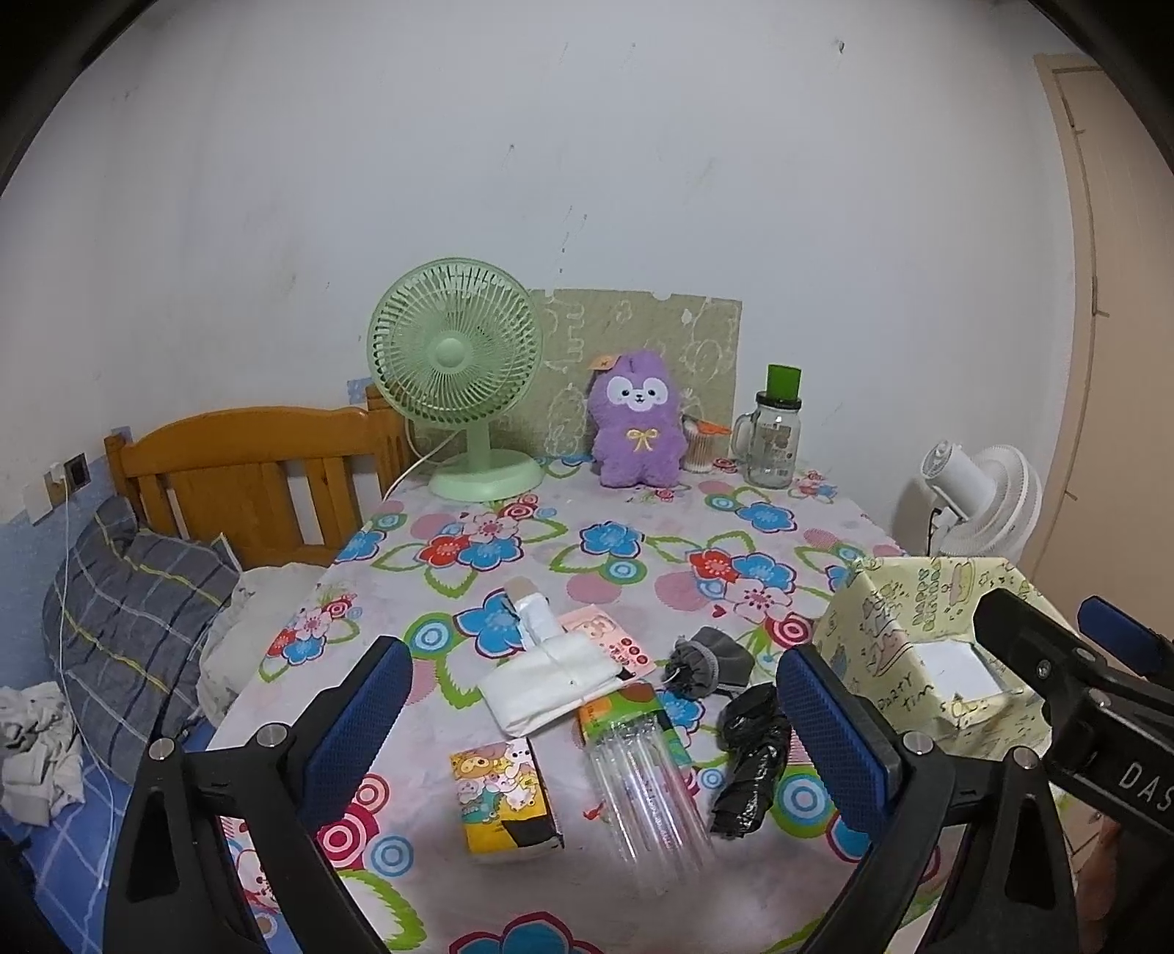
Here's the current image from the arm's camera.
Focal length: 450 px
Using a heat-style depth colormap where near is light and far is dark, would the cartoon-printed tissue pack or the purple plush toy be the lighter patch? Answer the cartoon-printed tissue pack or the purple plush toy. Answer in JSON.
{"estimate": "the cartoon-printed tissue pack"}
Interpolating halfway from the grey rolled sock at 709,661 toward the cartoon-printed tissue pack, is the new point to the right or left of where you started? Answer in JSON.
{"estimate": "left"}
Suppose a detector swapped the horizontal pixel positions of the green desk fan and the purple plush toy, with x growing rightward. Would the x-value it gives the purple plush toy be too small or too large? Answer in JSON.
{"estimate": "too small"}
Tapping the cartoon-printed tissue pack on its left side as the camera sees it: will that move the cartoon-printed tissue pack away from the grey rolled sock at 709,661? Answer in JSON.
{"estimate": "no"}
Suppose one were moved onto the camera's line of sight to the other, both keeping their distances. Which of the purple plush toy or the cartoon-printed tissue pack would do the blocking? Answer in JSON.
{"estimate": "the cartoon-printed tissue pack"}
